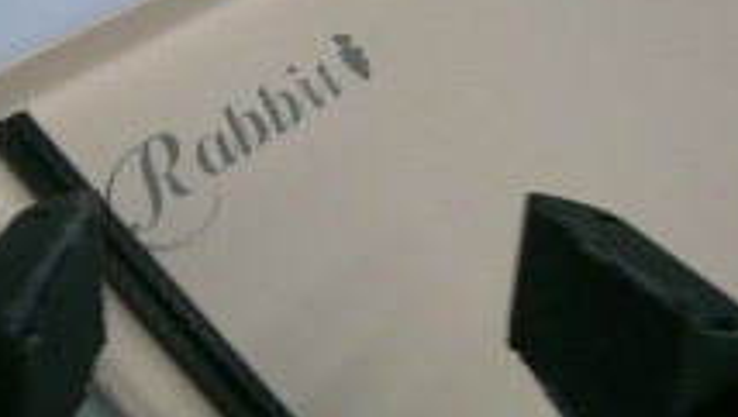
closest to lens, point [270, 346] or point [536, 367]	point [536, 367]
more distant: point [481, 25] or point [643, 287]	point [481, 25]
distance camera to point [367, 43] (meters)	0.248
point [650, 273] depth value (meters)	0.084
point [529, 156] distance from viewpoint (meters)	0.235
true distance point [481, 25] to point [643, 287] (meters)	0.197
